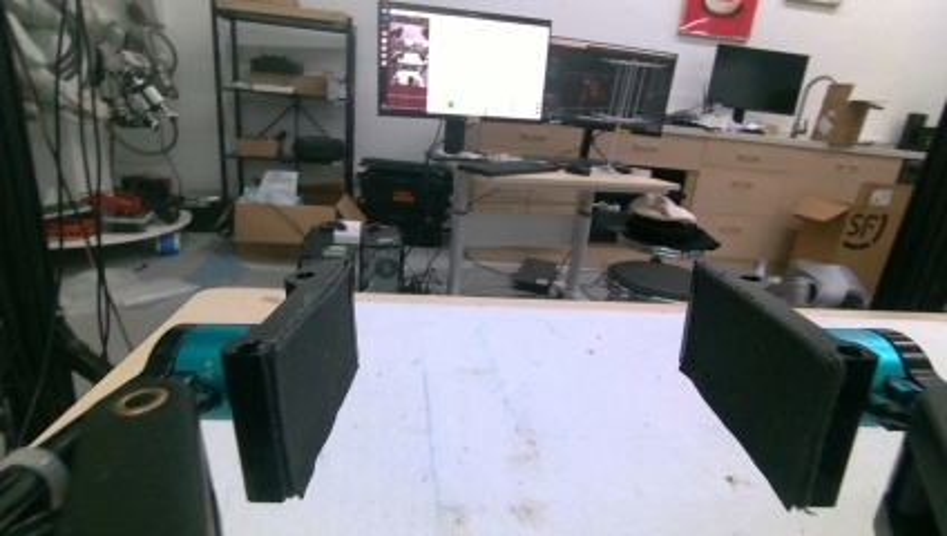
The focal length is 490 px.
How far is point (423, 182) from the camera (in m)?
2.830
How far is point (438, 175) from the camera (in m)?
2.827
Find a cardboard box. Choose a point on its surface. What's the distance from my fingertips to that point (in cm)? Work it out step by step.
Where the fingertips would meet: at (515, 299), depth: about 11.4 cm
Cardboard box: at (843, 112), depth: about 292.2 cm
Forward = object depth - fingertip depth = 292.2 - 11.4 = 280.8 cm
Right of the fingertips: about 223.4 cm
Down from the fingertips: about -94.8 cm
Straight-line distance = sqrt(forward^2 + right^2 + down^2) = sqrt(280.8^2 + 223.4^2 + (-94.8)^2) = 371.1 cm
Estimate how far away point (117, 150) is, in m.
2.860
